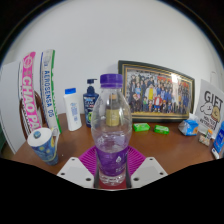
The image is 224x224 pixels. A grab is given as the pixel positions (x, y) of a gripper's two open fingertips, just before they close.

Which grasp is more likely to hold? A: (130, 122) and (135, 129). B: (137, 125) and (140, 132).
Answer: B

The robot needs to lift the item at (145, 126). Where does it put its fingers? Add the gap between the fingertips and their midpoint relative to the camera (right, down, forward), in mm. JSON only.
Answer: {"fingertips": [[133, 125], [138, 133]], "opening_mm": 75, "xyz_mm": [117, 87, 423]}

